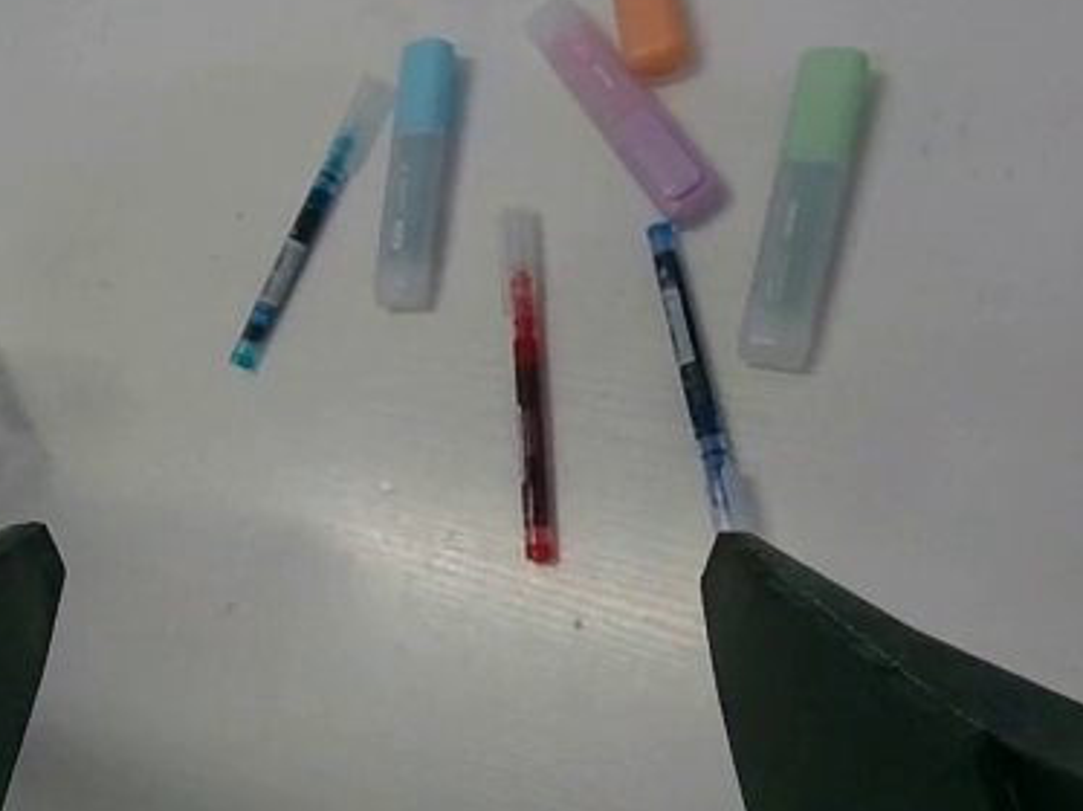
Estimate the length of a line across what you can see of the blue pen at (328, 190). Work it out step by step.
Actual size ≈ 14.2 cm
Endpoints: (243, 370), (380, 82)
Apparent size = √((380 − 243)² + (370 − 82)²) = 319 px
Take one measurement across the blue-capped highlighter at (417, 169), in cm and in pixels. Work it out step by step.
Actual size ≈ 11.9 cm
Endpoints: (401, 312), (433, 39)
Apparent size = √((433 − 401)² + (312 − 39)²) = 275 px
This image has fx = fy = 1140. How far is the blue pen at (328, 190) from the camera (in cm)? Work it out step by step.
Distance = focal length × actual size ÷ apparent size = 1140 × 14.2 ÷ 319 = 50.7 cm
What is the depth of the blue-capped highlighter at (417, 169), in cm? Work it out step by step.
Distance = focal length × actual size ÷ apparent size = 1140 × 11.9 ÷ 275 = 49.3 cm
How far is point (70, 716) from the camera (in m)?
0.48
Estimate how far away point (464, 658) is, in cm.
41.1
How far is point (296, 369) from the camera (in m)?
0.48
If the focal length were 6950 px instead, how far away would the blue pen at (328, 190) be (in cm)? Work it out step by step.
Distance = focal length × actual size ÷ apparent size = 6950 × 14.2 ÷ 319 = 309.4 cm
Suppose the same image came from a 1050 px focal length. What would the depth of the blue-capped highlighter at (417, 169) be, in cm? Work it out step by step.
Distance = focal length × actual size ÷ apparent size = 1050 × 11.9 ÷ 275 = 45.4 cm
